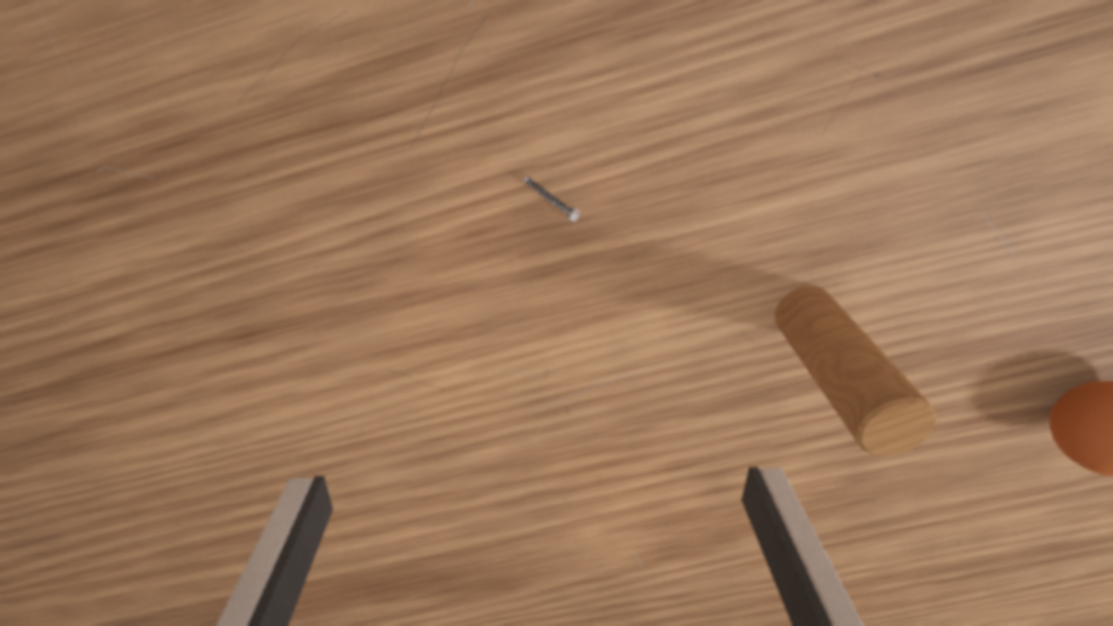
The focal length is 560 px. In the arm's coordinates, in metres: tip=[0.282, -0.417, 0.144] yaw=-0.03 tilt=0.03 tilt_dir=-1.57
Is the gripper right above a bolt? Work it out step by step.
Bolt: at (553, 200)
Going straight down, the gripper lands at: (536, 248)
Gap right in the picture ≈ 0.007 m
Gap up in the picture ≈ 0.021 m
Picture right, in the arm's axes = (cos(yaw), sin(yaw)) = (cos(-0.03), sin(-0.03)) = (1.000, -0.030)
Picture up, in the arm's axes = (-sin(yaw), cos(yaw)) = (0.030, 1.000)
Move = gap right * picture right + gap up * picture up = 0.007 * (1.000, -0.030) + 0.021 * (0.030, 1.000) = (0.008, 0.021) m
Target = tip + move = (0.282, -0.417) + (0.008, 0.021) = (0.290, -0.396) m
Length of the move = sqrt(0.008^2 + 0.021^2) = 0.022 m
Lined up (within 0.02 m)? 0.022 >= 0.02, so no
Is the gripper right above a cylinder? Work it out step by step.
Cylinder: at (854, 374)
Going straight down, the gripper lands at: (536, 248)
Gap right in the picture ≈ 0.106 m
Gap up in the picture ≈ -0.020 m
Picture right, in the arm's axes = (cos(yaw), sin(yaw)) = (cos(-0.03), sin(-0.03)) = (1.000, -0.030)
Picture up, in the arm's axes = (-sin(yaw), cos(yaw)) = (0.030, 1.000)
Move = gap right * picture right + gap up * picture up = 0.106 * (1.000, -0.030) + (-0.020) * (0.030, 1.000) = (0.105, -0.023) m
Target = tip + move = (0.282, -0.417) + (0.105, -0.023) = (0.387, -0.440) m
Length of the move = sqrt(0.105^2 + (-0.023)^2) = 0.107 m
Lined up (within 0.02 m)? 0.107 >= 0.02, so no
